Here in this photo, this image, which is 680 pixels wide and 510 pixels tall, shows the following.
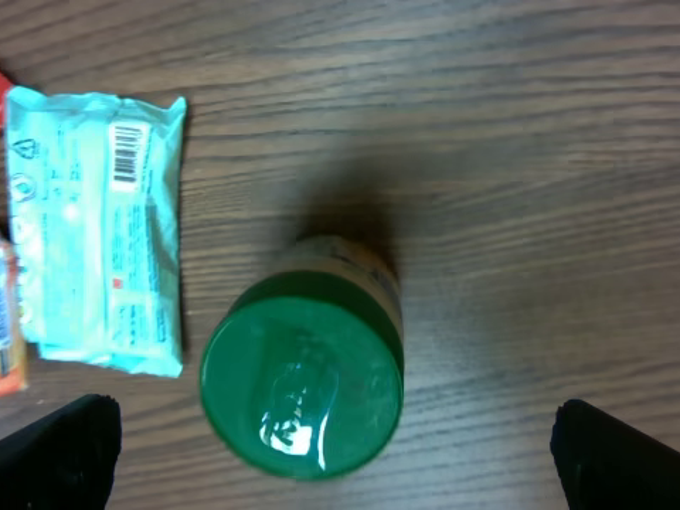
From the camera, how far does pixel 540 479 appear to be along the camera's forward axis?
237 mm

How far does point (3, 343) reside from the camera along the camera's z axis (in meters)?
0.20

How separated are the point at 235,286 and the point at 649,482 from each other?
189mm

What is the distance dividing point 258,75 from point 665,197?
0.18 m

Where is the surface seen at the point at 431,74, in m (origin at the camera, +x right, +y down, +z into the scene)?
(0.038, -0.076, 0.193)

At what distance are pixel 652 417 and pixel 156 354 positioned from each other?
0.24 m

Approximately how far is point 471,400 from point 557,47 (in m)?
0.17

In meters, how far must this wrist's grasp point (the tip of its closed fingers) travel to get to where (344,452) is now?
0.06

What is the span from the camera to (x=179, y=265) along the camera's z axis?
0.742ft

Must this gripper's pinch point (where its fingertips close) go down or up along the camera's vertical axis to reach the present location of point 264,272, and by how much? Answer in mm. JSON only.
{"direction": "up", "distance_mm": 26}

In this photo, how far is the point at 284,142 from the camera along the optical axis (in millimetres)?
207

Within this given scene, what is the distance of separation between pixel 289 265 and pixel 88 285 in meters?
0.11

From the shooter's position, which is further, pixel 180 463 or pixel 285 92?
pixel 180 463

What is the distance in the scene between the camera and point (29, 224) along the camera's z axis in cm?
20.3

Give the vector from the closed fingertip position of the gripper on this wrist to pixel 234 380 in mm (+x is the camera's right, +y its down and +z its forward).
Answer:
(-33, 5, 50)

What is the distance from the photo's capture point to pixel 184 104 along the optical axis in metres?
0.20

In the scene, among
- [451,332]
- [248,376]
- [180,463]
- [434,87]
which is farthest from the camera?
[180,463]

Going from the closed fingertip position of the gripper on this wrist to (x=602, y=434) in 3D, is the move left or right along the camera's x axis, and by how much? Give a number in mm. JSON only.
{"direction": "right", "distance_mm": 46}

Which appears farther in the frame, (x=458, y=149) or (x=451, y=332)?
(x=451, y=332)

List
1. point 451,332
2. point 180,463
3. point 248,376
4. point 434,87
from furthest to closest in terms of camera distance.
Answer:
point 180,463 → point 451,332 → point 434,87 → point 248,376

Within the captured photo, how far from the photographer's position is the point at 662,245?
0.20 metres

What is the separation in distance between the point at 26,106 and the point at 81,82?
2.6cm

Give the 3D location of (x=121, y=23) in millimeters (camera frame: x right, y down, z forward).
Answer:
(-97, -103, 201)

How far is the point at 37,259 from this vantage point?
206 millimetres

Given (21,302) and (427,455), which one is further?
(427,455)

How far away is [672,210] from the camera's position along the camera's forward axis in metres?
0.20

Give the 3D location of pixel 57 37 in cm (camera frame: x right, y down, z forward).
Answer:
(-12.8, -9.9, 20.6)
